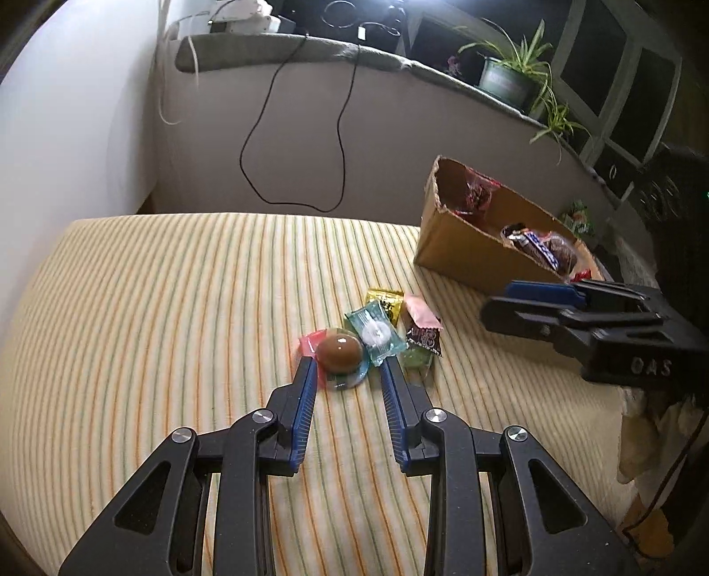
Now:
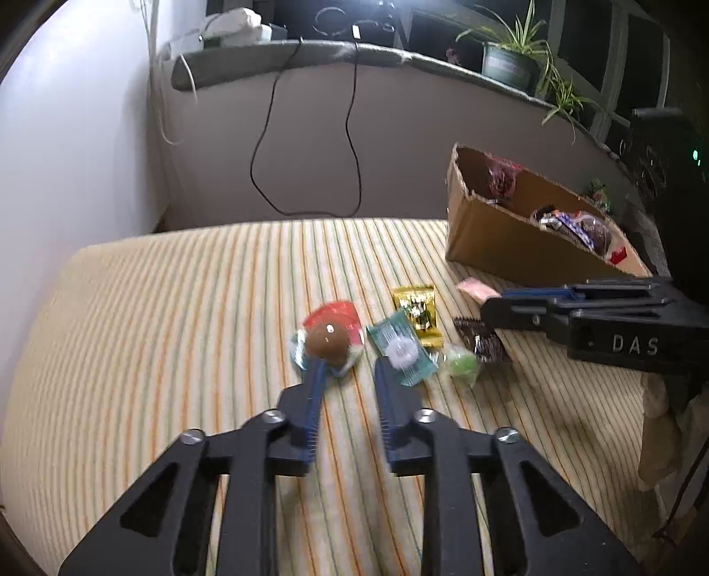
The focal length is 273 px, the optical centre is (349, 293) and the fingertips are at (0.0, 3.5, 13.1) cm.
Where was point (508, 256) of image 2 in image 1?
[471, 266]
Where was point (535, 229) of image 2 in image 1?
[499, 245]
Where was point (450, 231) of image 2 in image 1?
[420, 238]
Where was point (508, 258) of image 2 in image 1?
[471, 268]
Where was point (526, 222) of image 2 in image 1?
[491, 238]
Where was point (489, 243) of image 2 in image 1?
[454, 253]
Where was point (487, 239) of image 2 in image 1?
[453, 249]
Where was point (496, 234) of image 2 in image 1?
[462, 246]
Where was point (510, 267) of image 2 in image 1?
[472, 276]
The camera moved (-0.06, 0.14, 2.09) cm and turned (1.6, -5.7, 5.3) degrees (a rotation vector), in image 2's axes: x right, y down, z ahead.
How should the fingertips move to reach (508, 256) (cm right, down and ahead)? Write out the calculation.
Match in image 1: (471, 266)
Lens distortion: too large to triangulate
Estimated depth ≈ 19.1 cm
Right of the camera ≈ 12.8 cm
Down from the camera ≈ -3.0 cm
From the fingertips = (right, down, depth) - fingertips = (12.8, -3.0, 19.1) - (0.0, 3.5, 13.1) = (12.8, -6.5, 6.0) cm
Between the fingers? no
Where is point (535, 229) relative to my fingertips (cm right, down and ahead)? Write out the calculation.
Match in image 1: (499, 245)
Lens distortion: too large to triangulate
Estimated depth ≈ 16.3 cm
Right of the camera ≈ 13.7 cm
Down from the camera ≈ -4.8 cm
From the fingertips = (right, down, depth) - fingertips = (13.7, -4.8, 16.3) - (0.0, 3.5, 13.1) = (13.7, -8.3, 3.2) cm
Between the fingers? no
